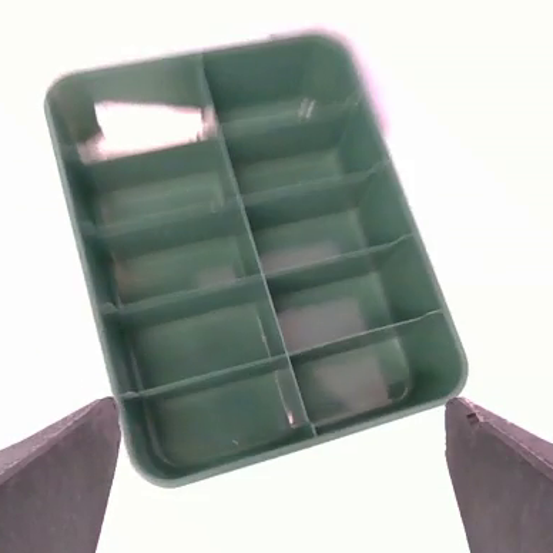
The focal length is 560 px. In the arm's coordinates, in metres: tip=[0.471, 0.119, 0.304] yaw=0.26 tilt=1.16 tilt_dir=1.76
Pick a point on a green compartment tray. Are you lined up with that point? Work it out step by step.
Green compartment tray: at (272, 317)
Going straight down, the gripper lands at: (231, 462)
Error right in the picture ~ 0.028 m
Error up in the picture ~ 0.103 m
Picture right, in the arm's axes = (cos(yaw), sin(yaw)) = (cos(0.26), sin(0.26)) = (0.966, 0.257)
Picture up, in the arm's axes = (-sin(yaw), cos(yaw)) = (-0.257, 0.966)
Move = error right * picture right + error up * picture up = 0.028 * (0.966, 0.257) + 0.103 * (-0.257, 0.966) = (0.001, 0.107) m
New position = tip + move = (0.471, 0.119) + (0.001, 0.107) = (0.472, 0.226) m
Distance to move = sqrt(0.001**2 + 0.107**2) = 0.107 m
Lined up (within 0.02 m)? 0.107 >= 0.02, so no
